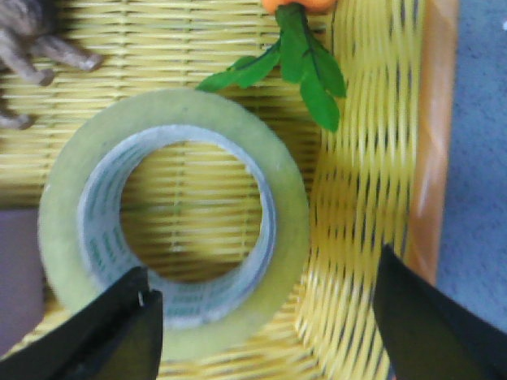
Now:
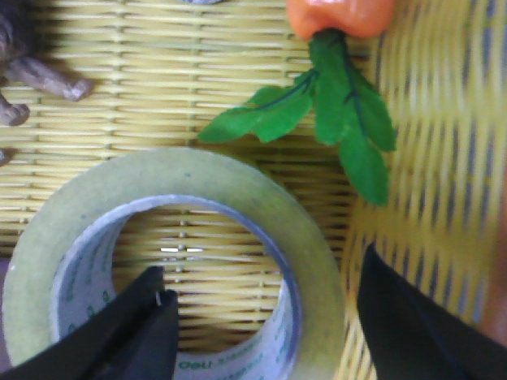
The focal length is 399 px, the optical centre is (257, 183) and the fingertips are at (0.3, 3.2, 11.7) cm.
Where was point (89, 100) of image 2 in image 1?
[99, 72]
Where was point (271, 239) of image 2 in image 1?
[251, 157]
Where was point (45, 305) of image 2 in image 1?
[73, 218]
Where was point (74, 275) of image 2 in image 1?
[94, 199]
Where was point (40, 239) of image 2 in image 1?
[70, 163]
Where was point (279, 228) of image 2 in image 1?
[257, 148]
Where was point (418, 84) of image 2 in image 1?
[360, 46]
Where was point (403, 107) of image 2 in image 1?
[351, 66]
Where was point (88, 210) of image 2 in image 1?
[108, 138]
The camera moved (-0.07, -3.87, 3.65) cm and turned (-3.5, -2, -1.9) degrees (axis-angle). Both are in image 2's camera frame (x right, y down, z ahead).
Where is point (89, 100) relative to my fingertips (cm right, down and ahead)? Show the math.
Match in image 1: (99, 72)
Lens distortion: small
With the camera's turn undone = (99, 72) rotated by (3.5, 2, 1.9) degrees = (116, 42)
Disparity in y = 42 - 100 = -58 px
Pixels from centre = 42 - 183 = -141 px
Depth = (focal length * move down - pixels from centre * move ahead) / disparity = (399 * (-3.87) - (-141) * 3.65) / (-58) = (-1544.13 - (-514.65)) / (-58) = -1029.48 / (-58) = 17.7 cm
Right of the camera = (x - centre x) * depth / focal length = (89 - 257) * 17.7 / 399 = -7.5 cm
Down from the camera = (y - centre y) * depth / focal length = (100 - 183) * 17.7 / 399 = -3.7 cm
Offset = (right, down, depth) - fingertips = (-7.5, -3.7, 17.7) - (0.3, 3.2, 11.7) = (-7.8, -6.9, 6.0) cm
Between the fingers? no
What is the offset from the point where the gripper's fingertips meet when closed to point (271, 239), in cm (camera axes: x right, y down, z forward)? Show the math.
Match in image 1: (251, 157)
Lens distortion: small
With the camera's turn undone = (251, 157) rotated by (3.5, 2, 1.9) degrees = (266, 132)
Disparity in y = 132 - 239 = -107 px
Pixels from centre = 132 - 183 = -51 px
Depth = (focal length * move down - pixels from centre * move ahead) / disparity = (399 * (-3.87) - (-51) * 3.65) / (-107) = (-1544.13 - (-186.15)) / (-107) = -1357.98 / (-107) = 12.7 cm
Right of the camera = (x - centre x) * depth / focal length = (271 - 257) * 12.7 / 399 = 0.4 cm
Down from the camera = (y - centre y) * depth / focal length = (239 - 183) * 12.7 / 399 = 1.8 cm
Offset = (right, down, depth) - fingertips = (0.4, 1.8, 12.7) - (0.3, 3.2, 11.7) = (0.1, -1.4, 1.0) cm
Between the fingers? maybe
